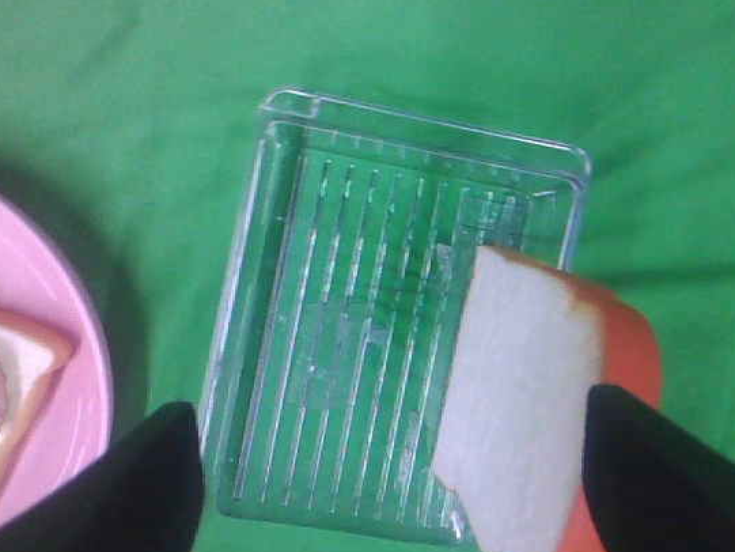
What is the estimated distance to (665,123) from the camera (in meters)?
0.317

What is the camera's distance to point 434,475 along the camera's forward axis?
0.324m

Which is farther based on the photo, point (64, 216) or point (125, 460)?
point (64, 216)

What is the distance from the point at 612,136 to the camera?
31.6 centimetres

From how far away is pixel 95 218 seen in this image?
305mm

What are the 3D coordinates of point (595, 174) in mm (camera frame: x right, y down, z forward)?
(107, -48, 318)

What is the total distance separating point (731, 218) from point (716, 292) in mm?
36

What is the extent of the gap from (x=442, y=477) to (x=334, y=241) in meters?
0.115

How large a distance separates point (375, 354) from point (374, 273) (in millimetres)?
38

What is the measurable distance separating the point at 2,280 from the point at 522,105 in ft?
0.799

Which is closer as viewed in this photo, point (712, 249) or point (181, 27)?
point (181, 27)

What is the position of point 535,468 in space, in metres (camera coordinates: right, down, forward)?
(0.052, 0.059, 0.209)

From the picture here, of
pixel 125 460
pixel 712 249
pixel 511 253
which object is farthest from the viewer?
pixel 712 249

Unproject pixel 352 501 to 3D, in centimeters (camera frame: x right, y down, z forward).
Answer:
(-0.7, 10.6, 32.3)

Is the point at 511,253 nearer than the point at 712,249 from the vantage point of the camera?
Yes

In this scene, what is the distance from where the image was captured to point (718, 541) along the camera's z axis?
0.078 metres

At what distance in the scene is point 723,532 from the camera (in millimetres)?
77

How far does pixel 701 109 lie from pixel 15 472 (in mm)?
354

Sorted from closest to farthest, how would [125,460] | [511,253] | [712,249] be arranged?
[125,460] → [511,253] → [712,249]

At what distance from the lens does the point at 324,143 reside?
1.012ft

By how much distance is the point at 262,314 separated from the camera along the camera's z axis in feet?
1.025

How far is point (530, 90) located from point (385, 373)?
148 mm

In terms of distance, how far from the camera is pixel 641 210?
320 mm
